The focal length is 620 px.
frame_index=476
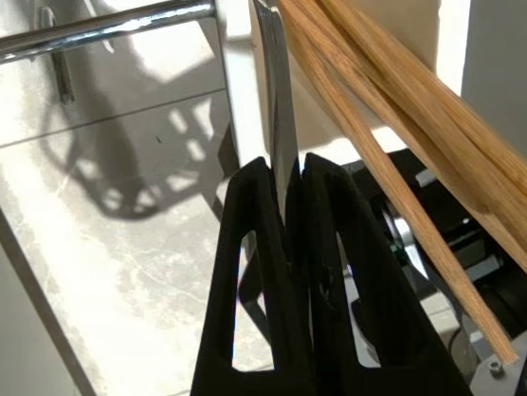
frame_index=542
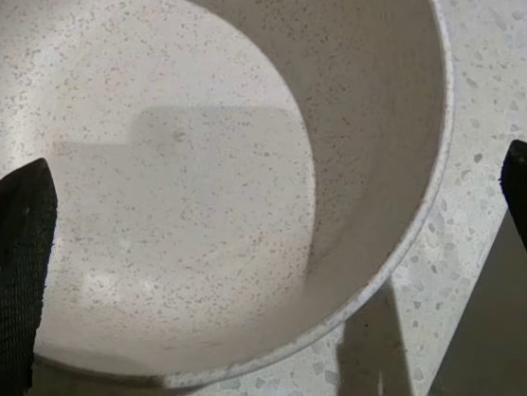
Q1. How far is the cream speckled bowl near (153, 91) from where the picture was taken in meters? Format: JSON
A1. {"value_m": 0.193}

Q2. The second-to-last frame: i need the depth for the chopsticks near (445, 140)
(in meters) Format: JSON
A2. {"value_m": 0.192}

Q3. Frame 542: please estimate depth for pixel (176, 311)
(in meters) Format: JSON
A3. {"value_m": 0.165}

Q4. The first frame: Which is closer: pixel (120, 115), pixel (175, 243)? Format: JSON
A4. {"value": "pixel (120, 115)"}

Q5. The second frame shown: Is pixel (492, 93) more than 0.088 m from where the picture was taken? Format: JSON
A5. {"value": true}

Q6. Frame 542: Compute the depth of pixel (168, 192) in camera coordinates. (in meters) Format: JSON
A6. {"value_m": 0.180}

